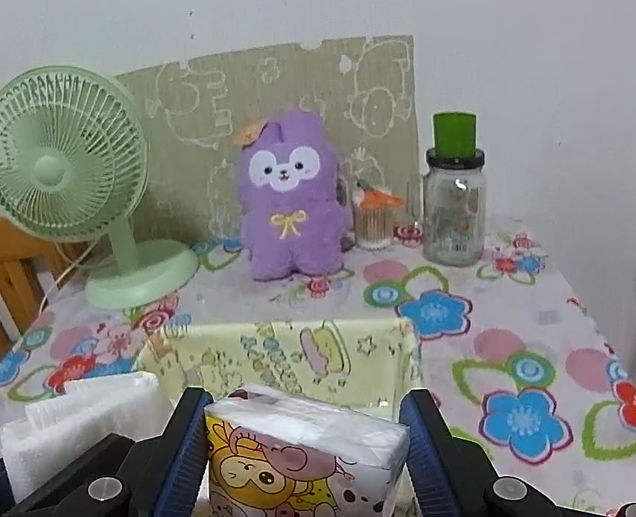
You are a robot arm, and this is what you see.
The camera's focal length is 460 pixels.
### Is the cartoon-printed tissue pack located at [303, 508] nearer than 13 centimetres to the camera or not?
yep

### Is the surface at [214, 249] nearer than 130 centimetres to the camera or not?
yep

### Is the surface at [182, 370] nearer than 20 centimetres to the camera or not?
nope

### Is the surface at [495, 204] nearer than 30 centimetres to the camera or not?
nope

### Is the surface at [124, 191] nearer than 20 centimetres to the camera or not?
nope

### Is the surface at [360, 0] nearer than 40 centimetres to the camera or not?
nope

